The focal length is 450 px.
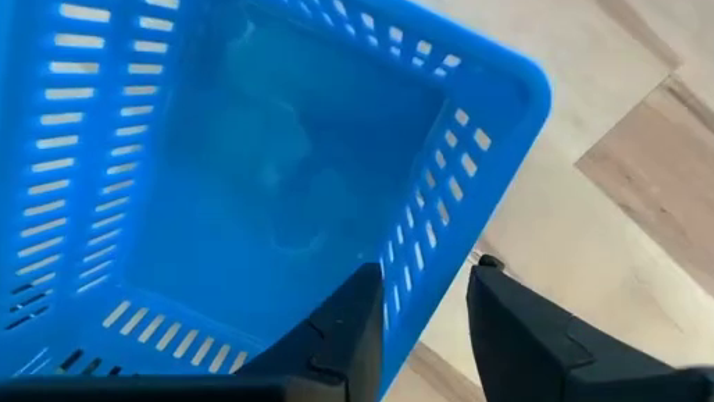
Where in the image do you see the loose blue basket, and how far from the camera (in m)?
[224,188], 0.167 m

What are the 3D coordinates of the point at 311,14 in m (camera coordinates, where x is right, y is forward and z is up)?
(-0.013, 0.136, 0.056)

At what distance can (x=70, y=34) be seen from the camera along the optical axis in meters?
0.12

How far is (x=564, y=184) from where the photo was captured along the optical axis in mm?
150

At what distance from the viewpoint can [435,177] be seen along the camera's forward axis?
133 mm

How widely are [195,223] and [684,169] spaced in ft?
0.57

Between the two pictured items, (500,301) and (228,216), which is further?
(228,216)

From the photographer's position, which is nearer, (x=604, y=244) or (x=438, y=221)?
(x=438, y=221)

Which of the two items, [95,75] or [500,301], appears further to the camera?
[95,75]

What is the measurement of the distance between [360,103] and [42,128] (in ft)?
0.29

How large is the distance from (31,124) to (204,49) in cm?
5.5

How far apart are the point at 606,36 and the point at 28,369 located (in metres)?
0.21

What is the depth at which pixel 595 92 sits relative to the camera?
0.14 m

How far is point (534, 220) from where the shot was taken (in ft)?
0.51

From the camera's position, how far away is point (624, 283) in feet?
0.52

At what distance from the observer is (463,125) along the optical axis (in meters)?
0.13

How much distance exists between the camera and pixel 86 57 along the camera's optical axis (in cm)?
12.6

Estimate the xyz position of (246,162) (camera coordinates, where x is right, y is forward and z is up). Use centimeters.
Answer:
(-3.9, 16.2, 1.4)
